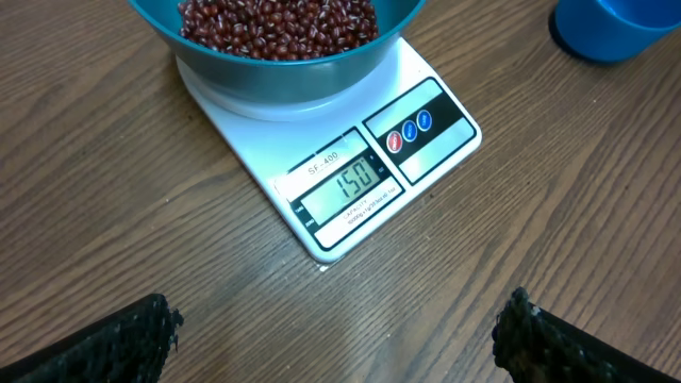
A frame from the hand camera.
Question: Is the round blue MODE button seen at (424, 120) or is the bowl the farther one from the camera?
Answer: the round blue MODE button

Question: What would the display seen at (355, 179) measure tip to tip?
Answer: 5.1 centimetres

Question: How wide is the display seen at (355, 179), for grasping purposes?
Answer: 2.0 centimetres

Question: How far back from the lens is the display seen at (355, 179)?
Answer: 22.6 centimetres

